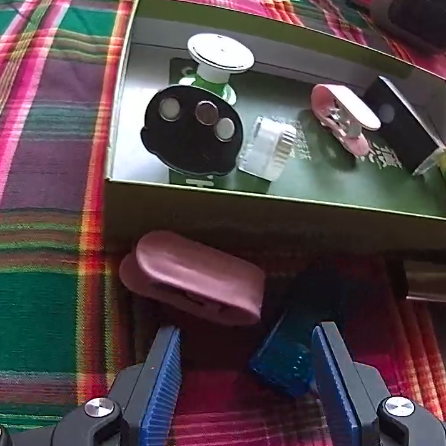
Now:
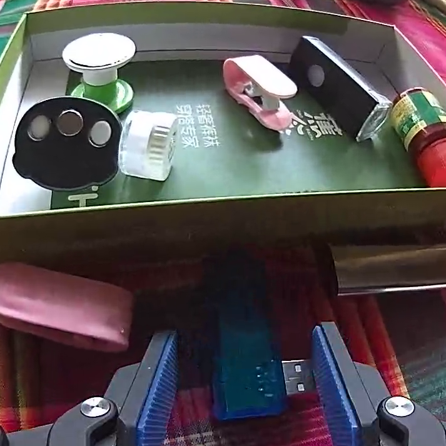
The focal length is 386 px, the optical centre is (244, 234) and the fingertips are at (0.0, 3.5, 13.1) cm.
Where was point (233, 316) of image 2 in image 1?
[318, 307]
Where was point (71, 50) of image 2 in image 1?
[196, 45]
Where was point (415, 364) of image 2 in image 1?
out of view
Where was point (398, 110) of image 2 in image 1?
out of view
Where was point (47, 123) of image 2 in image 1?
[178, 107]
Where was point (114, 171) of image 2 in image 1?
[233, 165]
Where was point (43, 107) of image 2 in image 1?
[174, 91]
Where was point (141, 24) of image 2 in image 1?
[242, 34]
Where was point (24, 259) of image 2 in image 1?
[175, 230]
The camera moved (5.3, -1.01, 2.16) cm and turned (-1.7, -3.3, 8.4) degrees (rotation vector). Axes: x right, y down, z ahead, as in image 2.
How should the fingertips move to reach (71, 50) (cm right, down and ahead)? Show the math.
Same point in image 1: (196, 45)
Lens distortion: too large to triangulate
Depth by eye ≈ 15.3 cm
Right of the camera ≈ -8.1 cm
Down from the camera ≈ -8.6 cm
From the fingertips = (right, down, depth) − fingertips = (-8.1, -8.6, 15.3) − (0.0, 3.5, 13.1) = (-8.1, -12.1, 2.2) cm
Between the fingers? no
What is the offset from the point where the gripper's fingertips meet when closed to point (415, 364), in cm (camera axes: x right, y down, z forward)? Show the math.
Same point in image 1: out of view, so can't triangulate
Depth by eye ≈ 13.9 cm
Right of the camera ≈ 6.9 cm
Down from the camera ≈ 5.3 cm
From the fingertips = (right, down, depth) − fingertips = (6.9, 5.3, 13.9) − (0.0, 3.5, 13.1) = (6.9, 1.8, 0.8) cm
Between the fingers? no
